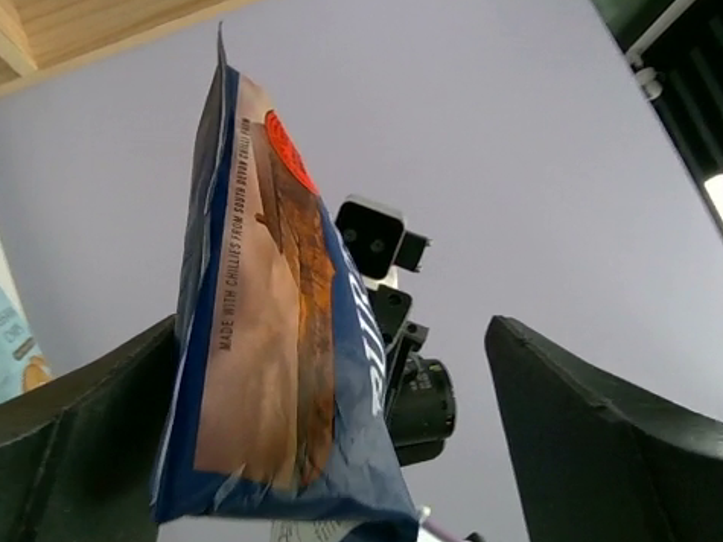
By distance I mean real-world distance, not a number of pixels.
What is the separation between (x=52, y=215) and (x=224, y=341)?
851 mm

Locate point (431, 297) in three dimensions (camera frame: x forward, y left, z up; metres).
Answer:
(0.849, -0.099, -0.038)

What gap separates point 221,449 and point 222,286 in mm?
30

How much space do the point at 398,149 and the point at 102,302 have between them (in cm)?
47.6

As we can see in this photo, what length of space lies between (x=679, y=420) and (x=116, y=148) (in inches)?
35.34

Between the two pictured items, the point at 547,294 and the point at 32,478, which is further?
the point at 547,294

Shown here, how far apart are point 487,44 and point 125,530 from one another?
0.935 meters

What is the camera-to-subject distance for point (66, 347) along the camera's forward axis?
0.810 m

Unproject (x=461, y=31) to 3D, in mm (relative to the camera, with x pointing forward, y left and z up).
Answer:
(920, -157, 375)

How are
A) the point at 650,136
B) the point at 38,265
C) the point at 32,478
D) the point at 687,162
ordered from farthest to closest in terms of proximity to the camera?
the point at 687,162
the point at 650,136
the point at 38,265
the point at 32,478

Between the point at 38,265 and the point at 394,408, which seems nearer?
the point at 394,408

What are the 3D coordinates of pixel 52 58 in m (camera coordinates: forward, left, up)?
(0.461, 0.245, 0.169)

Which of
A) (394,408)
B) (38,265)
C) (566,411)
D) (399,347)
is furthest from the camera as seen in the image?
(38,265)

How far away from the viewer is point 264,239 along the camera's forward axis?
12.1 cm

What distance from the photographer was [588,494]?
95 millimetres

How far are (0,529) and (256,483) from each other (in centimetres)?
4.0

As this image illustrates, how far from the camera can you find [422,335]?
347mm

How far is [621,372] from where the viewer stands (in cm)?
84.4

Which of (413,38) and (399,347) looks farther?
(413,38)

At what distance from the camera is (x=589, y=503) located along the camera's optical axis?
0.094 m

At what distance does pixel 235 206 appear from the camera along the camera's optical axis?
11.9 centimetres

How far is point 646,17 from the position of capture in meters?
2.244

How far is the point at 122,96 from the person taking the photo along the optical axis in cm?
87.4
